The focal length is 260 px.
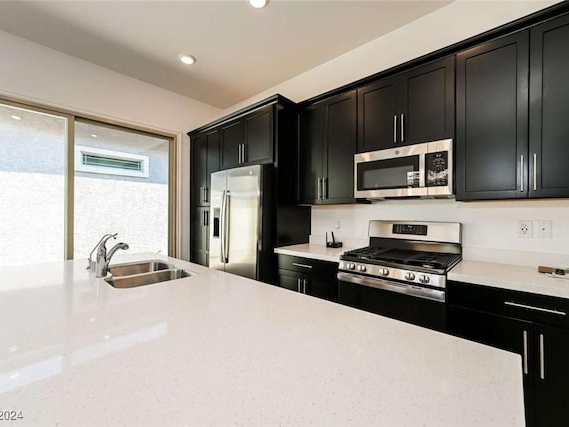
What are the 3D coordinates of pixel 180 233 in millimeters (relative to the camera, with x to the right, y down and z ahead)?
(-1430, 275, 3613)

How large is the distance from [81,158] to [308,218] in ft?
8.50

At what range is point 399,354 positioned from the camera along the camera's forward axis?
695 millimetres

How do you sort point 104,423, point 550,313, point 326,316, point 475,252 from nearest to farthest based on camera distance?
1. point 104,423
2. point 326,316
3. point 550,313
4. point 475,252

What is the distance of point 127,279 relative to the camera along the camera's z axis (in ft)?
5.47

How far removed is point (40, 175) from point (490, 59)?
3890 millimetres

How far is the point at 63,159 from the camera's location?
9.00 ft

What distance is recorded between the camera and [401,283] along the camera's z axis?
5.72 feet

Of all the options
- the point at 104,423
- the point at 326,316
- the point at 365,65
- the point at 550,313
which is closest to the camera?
the point at 104,423

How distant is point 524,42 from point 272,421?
2253 mm

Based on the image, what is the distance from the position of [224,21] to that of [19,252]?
9.33ft

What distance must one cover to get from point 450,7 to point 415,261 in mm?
1998

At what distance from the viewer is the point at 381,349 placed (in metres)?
0.72

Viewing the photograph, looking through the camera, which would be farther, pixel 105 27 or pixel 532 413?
pixel 105 27

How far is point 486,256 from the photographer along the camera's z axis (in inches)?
74.2

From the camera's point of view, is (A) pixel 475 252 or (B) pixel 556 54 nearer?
(B) pixel 556 54

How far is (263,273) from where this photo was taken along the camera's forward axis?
2531 mm

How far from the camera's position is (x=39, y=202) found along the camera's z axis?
2.59 meters

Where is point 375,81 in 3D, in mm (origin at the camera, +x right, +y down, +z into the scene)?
(761, -1102, 2176)

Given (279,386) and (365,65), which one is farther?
(365,65)

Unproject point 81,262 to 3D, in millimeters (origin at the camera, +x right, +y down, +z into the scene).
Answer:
(-1504, 363, 1950)

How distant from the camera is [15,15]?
6.99ft

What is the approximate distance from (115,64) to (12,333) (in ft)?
9.80
